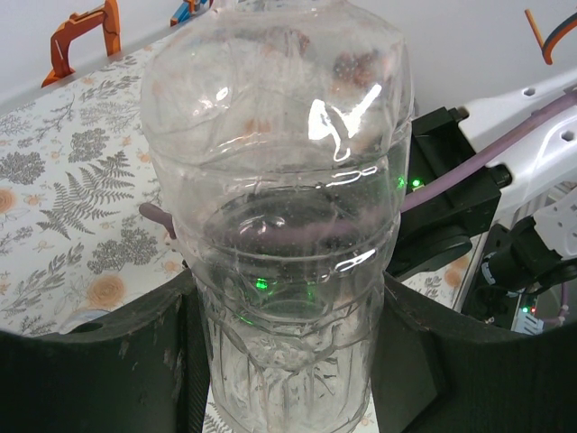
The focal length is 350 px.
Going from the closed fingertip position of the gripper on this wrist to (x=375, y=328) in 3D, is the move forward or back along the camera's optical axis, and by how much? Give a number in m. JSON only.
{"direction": "back", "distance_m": 0.045}

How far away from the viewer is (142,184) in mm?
511

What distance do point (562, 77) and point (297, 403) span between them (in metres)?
0.227

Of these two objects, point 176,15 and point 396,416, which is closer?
point 396,416

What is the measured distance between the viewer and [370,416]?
411 millimetres

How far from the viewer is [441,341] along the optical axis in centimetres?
6.1

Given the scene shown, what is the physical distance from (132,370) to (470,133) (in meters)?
0.205

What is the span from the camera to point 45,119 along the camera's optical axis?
0.535m

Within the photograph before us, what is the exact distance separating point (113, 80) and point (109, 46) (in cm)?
10.2

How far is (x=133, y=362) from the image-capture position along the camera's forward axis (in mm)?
65

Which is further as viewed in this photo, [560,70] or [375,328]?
[560,70]

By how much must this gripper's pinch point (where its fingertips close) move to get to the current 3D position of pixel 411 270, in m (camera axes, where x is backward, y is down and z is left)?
(-0.063, 0.013, -0.075)

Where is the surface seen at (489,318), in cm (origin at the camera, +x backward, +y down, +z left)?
(-50.3, 14.6, -29.3)

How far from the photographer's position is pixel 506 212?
0.681 ft

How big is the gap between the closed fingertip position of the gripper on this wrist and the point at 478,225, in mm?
128

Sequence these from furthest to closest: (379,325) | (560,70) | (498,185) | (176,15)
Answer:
1. (176,15)
2. (560,70)
3. (498,185)
4. (379,325)

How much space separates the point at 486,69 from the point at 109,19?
70.1cm

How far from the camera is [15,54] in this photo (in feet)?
1.751

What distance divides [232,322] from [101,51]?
0.740 m

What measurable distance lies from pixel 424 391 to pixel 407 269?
15.4 centimetres

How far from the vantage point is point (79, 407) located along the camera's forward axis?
0.055m

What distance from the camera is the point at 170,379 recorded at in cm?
8.4

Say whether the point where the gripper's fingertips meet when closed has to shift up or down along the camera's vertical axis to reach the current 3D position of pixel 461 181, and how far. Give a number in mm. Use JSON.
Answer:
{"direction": "up", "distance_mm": 38}

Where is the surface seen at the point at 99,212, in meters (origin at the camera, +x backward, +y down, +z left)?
(-0.473, -0.006, 0.250)

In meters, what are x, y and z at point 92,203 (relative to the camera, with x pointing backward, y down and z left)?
(-0.478, -0.019, 0.263)

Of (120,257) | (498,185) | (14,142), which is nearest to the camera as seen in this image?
(498,185)

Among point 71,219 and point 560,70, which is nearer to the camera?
point 71,219
